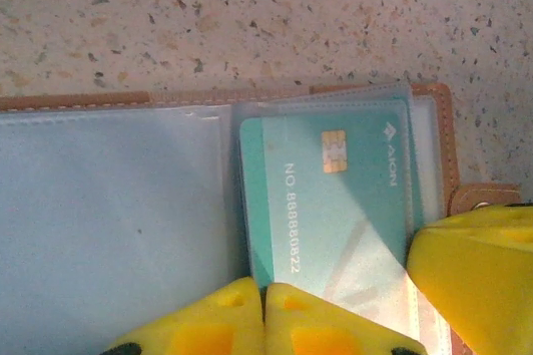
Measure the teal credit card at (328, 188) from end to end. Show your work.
True size ≈ 4.5 cm
Endpoints: (323, 112), (335, 284)
Apparent size = √((335 - 323)² + (284 - 112)²) = 172 px
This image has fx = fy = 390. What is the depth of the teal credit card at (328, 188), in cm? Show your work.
Depth = focal length × true size / apparent size = 390 × 4.5 / 172 = 10.2 cm
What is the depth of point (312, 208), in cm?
9.9
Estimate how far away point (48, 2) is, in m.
0.086
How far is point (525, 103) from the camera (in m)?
0.159
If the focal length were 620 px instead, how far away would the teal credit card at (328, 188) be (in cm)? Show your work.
Depth = focal length × true size / apparent size = 620 × 4.5 / 172 = 16.2 cm
